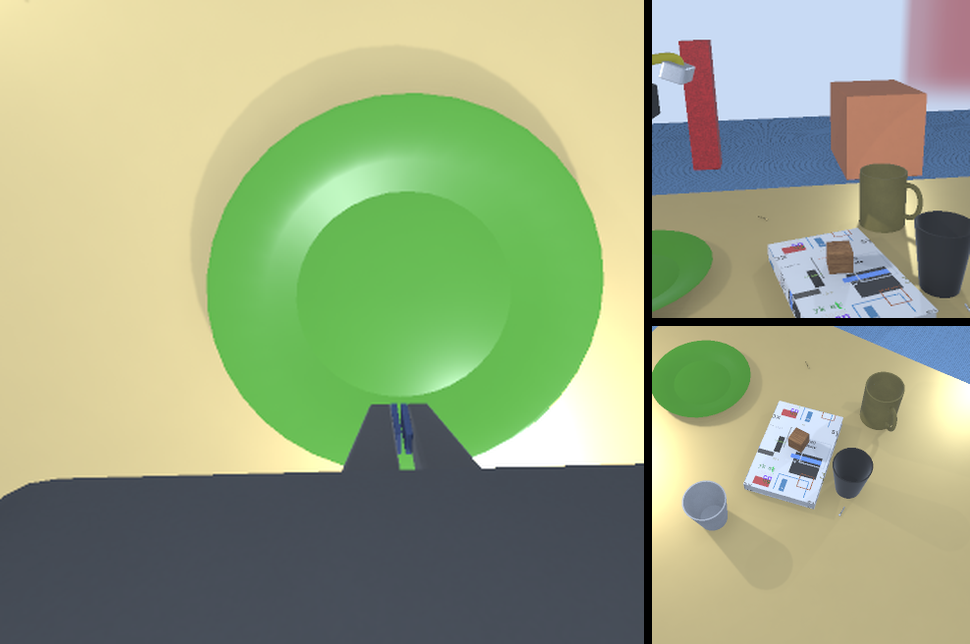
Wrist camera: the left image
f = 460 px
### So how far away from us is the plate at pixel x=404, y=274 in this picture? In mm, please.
Approx. 310mm

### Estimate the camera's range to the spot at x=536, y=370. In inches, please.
Approx. 12.4in

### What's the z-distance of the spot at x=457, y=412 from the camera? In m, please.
Approx. 0.337m

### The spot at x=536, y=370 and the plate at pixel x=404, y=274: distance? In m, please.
Approx. 0.117m

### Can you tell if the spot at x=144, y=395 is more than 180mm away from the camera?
Yes

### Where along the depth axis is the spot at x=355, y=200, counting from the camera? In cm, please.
Approx. 29.6cm

